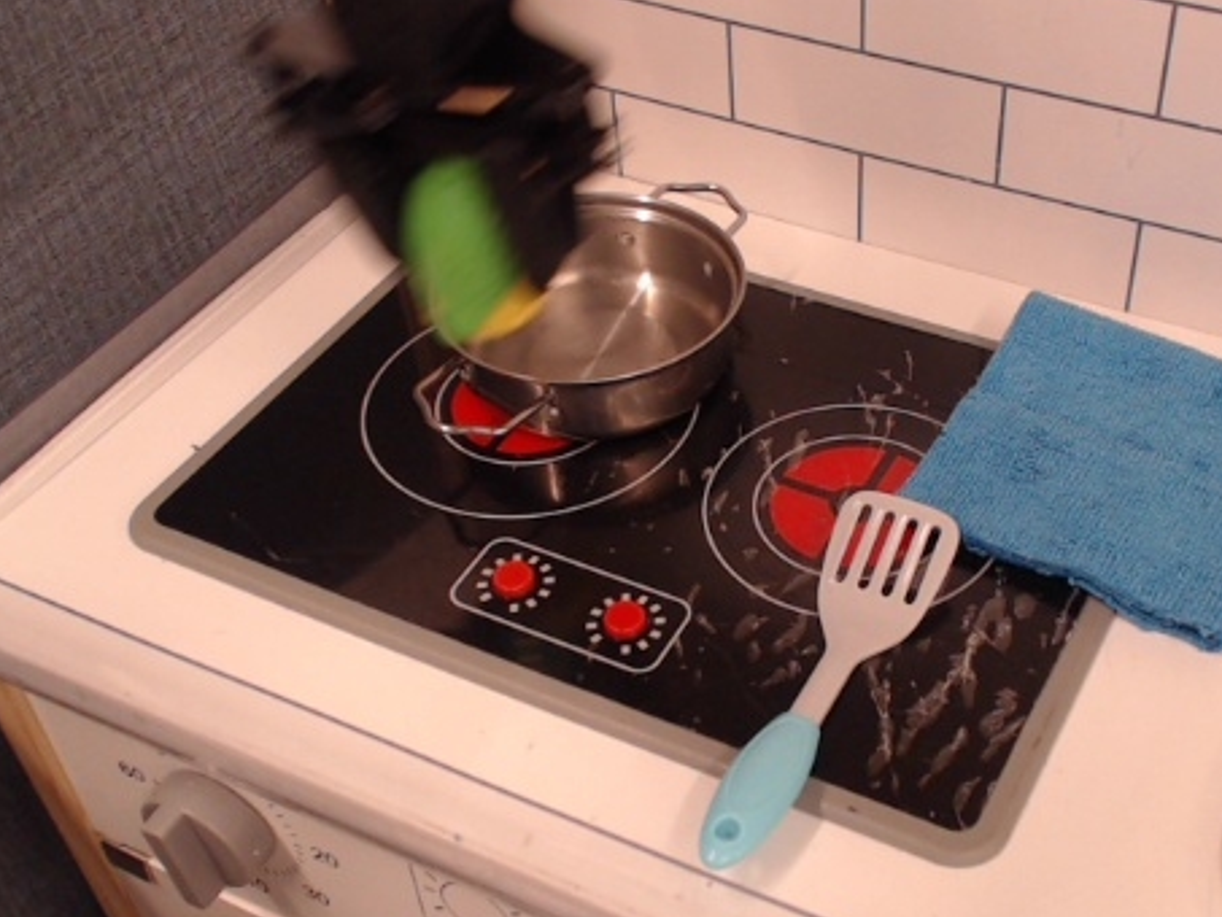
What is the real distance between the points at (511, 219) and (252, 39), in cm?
8.3
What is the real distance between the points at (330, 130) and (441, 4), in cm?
5.3
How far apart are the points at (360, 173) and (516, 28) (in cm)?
6.0
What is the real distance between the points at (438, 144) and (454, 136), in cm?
0.7
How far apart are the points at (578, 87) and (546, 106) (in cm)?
2.1
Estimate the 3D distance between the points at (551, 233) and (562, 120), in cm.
3.0
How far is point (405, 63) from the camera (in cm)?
40.2
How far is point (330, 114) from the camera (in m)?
0.429
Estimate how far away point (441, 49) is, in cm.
40.1
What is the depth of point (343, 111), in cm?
43.1
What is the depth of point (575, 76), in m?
0.399
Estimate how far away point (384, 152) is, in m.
0.444
